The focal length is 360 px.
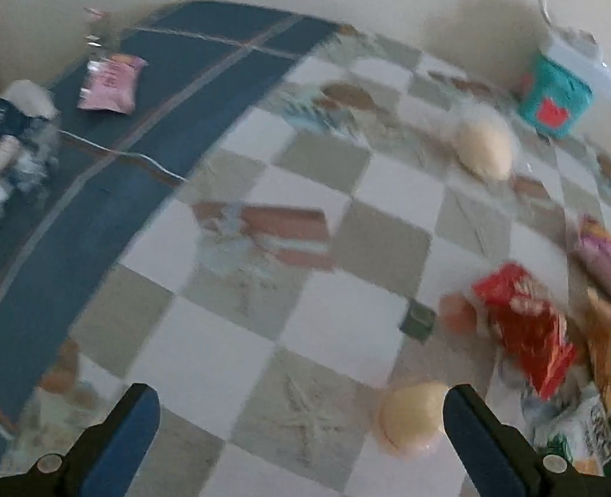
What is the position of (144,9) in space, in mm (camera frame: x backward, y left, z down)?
(-525, 295, -460)

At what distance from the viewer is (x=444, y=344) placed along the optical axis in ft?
0.692

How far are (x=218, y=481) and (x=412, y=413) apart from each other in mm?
105

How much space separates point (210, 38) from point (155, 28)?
10.4 cm

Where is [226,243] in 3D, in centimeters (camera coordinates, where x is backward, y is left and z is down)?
(-23.3, 5.1, -0.4)

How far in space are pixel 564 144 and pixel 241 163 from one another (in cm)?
41.6

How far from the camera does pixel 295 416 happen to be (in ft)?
0.585

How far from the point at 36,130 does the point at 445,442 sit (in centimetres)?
37.7

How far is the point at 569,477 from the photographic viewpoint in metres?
0.052

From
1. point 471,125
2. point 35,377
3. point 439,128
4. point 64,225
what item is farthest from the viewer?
point 439,128

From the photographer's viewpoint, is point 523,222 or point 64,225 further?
point 523,222

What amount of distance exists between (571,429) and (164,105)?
1.372 ft

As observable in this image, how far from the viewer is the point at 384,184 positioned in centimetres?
28.0

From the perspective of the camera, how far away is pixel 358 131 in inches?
12.36

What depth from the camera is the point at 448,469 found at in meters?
0.167

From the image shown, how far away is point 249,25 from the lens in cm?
43.3

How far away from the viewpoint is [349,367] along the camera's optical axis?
0.646 ft

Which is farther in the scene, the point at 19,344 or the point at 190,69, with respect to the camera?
the point at 190,69

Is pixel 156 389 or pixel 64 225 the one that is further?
pixel 64 225

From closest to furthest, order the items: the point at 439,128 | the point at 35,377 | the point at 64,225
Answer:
the point at 35,377 → the point at 64,225 → the point at 439,128

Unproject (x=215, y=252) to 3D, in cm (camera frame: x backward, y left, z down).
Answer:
(-22.8, 5.8, 0.2)

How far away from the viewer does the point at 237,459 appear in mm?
162

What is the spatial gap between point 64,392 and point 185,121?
23.9 centimetres
